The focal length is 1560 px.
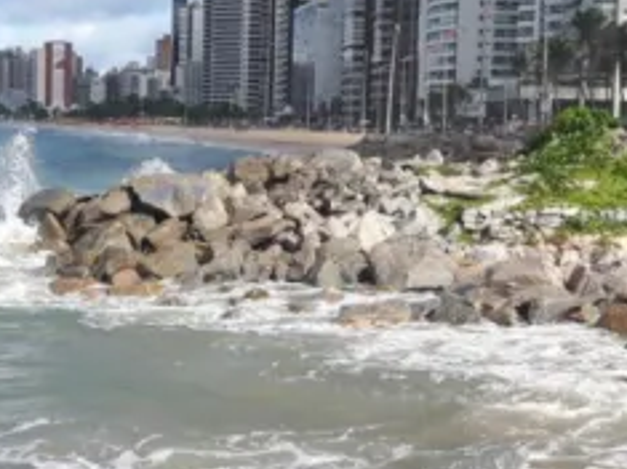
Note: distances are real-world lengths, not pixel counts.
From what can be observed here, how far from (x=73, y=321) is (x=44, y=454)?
357 inches

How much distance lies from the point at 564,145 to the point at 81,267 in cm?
1426

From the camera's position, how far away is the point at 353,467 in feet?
41.8

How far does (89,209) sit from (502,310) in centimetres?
1337

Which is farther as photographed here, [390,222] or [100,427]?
[390,222]

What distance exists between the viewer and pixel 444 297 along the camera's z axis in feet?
73.3

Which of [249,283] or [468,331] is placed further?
[249,283]

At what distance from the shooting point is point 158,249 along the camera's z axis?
1131 inches

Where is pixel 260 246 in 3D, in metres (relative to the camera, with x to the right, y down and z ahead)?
(-1.01, 0.22, 29.35)

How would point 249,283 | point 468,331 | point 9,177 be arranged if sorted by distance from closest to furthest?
point 468,331 < point 249,283 < point 9,177

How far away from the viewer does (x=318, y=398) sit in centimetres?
1591

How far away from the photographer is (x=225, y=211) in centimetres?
3132

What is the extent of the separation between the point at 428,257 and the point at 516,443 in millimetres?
12153

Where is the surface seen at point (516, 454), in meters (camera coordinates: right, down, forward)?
(1.71, 1.85, 13.32)

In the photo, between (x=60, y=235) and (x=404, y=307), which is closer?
(x=404, y=307)

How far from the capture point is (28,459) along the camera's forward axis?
12932 millimetres

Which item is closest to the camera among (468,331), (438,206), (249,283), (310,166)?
(468,331)

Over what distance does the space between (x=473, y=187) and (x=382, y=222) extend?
3.93m

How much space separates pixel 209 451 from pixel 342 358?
5.30m

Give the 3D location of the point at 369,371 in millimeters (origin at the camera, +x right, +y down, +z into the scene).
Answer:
(620, 1531, 17501)

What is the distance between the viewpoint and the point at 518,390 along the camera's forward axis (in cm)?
1629

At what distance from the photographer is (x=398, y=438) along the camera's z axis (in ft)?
45.9

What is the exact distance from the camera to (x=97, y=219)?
32.1 meters
